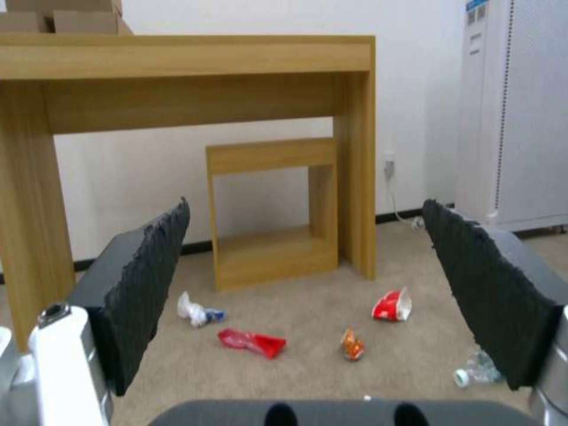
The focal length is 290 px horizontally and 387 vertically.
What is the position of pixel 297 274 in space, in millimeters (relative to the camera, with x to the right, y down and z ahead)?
(55, 219, 1347)

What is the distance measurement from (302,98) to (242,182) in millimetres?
525

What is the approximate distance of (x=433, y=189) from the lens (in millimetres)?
2063

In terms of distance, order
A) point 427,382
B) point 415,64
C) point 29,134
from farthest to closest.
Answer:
point 415,64 → point 29,134 → point 427,382

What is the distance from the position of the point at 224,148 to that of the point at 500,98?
1.369 m

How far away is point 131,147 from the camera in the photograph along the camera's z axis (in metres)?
1.554

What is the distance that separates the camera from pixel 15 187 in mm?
964

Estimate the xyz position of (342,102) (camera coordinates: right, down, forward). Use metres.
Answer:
(0.277, -0.404, 1.389)

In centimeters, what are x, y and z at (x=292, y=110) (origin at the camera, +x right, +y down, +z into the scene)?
(3.5, -39.3, 145.6)

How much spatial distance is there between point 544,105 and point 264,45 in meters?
1.463

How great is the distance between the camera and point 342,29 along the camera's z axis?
174.8 centimetres

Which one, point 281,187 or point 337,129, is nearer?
point 337,129

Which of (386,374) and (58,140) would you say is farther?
(58,140)

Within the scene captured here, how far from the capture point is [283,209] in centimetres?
178.9

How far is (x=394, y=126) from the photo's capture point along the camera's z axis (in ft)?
6.313

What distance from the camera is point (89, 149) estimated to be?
150.3 cm

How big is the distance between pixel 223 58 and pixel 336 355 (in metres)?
0.858

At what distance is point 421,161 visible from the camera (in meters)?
2.011

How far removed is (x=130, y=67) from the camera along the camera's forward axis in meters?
0.960

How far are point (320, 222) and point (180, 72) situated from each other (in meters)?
0.865

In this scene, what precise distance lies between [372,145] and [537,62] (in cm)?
98.6

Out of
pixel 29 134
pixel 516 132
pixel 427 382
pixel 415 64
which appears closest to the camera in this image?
pixel 427 382
